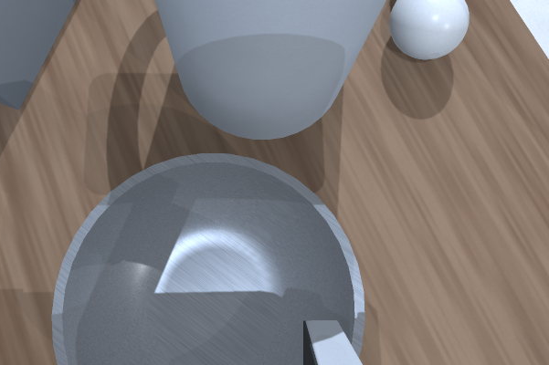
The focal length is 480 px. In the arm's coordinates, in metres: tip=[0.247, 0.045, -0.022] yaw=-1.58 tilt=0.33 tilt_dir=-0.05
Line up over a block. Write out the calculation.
Block: at (20, 1)
Where the gripper would land: (161, 344)
Offset right in the picture ≈ -0.048 m
Offset up in the picture ≈ 0.114 m
Picture right, in the arm's axes = (cos(yaw), sin(yaw)) = (cos(-1.58), sin(-1.58)) = (-0.009, -1.000)
Picture up, in the arm's axes = (-sin(yaw), cos(yaw)) = (1.000, -0.009)
Move = offset right × picture right + offset up × picture up = -0.048 × (-0.009, -1.000) + 0.114 × (1.000, -0.009) = (0.114, 0.047) m
Goal = tip + move = (0.247, 0.045) + (0.114, 0.047) = (0.361, 0.092) m
Length of the move = √(0.114² + 0.047²) = 0.123 m
Lined up before moving (within 0.02 m)? 0.123 ≥ 0.02, so no
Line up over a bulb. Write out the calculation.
Bulb: at (427, 9)
Where the gripper would land: (161, 344)
Offset right in the picture ≈ 0.095 m
Offset up in the picture ≈ 0.113 m
Picture right, in the arm's axes = (cos(yaw), sin(yaw)) = (cos(-1.58), sin(-1.58)) = (-0.009, -1.000)
Picture up, in the arm's axes = (-sin(yaw), cos(yaw)) = (1.000, -0.009)
Move = offset right × picture right + offset up × picture up = 0.095 × (-0.009, -1.000) + 0.113 × (1.000, -0.009) = (0.112, -0.096) m
Goal = tip + move = (0.247, 0.045) + (0.112, -0.096) = (0.359, -0.051) m
Length of the move = √(0.112² + (-0.096)²) = 0.148 m
Lined up before moving (within 0.02 m)? 0.148 ≥ 0.02, so no
